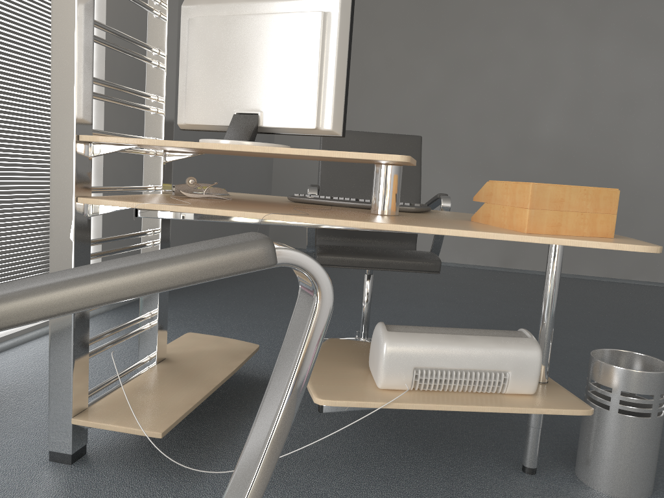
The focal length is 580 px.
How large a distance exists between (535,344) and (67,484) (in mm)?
1269

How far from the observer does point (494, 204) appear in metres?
1.48

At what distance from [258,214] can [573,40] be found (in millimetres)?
5043

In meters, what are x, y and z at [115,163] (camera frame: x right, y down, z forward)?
(-1.19, -0.47, 3.16)

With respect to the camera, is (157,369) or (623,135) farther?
(623,135)

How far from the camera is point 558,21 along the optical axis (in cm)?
539

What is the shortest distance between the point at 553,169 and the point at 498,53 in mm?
1234

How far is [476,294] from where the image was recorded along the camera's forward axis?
439cm

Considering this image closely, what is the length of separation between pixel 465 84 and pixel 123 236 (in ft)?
15.0

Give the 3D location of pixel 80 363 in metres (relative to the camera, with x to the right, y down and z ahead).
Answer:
(-0.68, 0.31, 1.56)

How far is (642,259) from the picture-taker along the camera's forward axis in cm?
548

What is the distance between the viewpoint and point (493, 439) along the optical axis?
6.28ft

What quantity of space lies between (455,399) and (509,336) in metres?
0.24

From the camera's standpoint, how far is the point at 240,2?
5.07 feet

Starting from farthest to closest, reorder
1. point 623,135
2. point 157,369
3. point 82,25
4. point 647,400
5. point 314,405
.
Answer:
point 623,135, point 314,405, point 157,369, point 647,400, point 82,25

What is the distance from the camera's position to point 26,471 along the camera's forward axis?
1523mm

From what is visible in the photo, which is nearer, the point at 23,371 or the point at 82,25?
the point at 82,25

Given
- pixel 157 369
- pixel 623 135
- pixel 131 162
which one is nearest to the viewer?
pixel 157 369

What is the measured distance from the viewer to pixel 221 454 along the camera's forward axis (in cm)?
169

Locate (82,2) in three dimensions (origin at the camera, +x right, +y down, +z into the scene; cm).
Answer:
(-62, -61, 143)

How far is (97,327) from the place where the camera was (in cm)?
285

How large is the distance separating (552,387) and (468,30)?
4.70m

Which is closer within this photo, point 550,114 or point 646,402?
point 646,402
